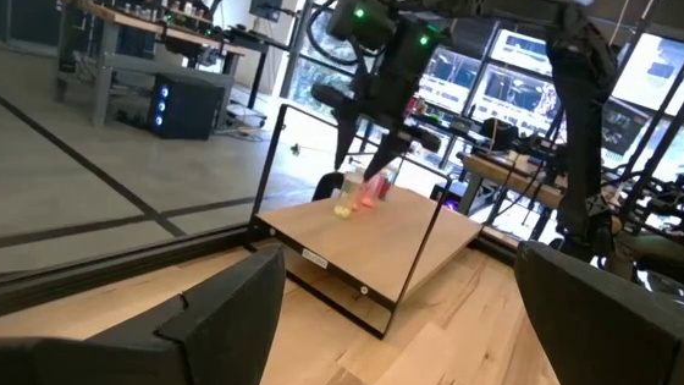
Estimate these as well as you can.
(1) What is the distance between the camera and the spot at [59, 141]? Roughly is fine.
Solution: about 8 ft
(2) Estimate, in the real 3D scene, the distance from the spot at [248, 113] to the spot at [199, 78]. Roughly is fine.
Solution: about 3 ft
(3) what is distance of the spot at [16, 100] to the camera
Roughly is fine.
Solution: about 9 ft
